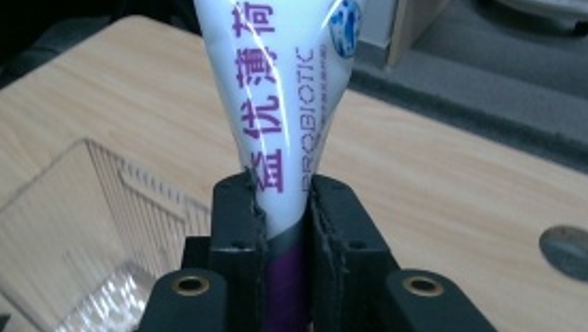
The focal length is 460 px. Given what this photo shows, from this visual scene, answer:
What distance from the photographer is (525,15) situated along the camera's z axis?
69.54 inches

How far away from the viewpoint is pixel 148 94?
0.476 m

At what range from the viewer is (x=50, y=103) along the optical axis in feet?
1.524

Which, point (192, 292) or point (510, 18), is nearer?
point (192, 292)

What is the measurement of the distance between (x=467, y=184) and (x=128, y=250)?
273 millimetres

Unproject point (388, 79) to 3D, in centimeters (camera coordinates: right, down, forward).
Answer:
(28.7, -26.7, 149.6)

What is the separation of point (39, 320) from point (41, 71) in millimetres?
338

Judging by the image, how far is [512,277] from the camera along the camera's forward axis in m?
0.336

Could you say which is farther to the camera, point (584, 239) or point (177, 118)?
point (177, 118)

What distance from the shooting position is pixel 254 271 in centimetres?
7.5

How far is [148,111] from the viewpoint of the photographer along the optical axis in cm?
45.5

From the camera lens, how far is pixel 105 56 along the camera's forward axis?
0.528 m

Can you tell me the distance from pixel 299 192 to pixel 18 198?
0.678 ft

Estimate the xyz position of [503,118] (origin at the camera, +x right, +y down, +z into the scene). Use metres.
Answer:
(0.577, -0.132, 1.373)

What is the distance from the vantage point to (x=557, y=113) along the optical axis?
1386 mm

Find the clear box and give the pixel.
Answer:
(79,237)

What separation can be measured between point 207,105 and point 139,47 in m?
0.147

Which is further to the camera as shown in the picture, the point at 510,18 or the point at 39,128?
the point at 510,18
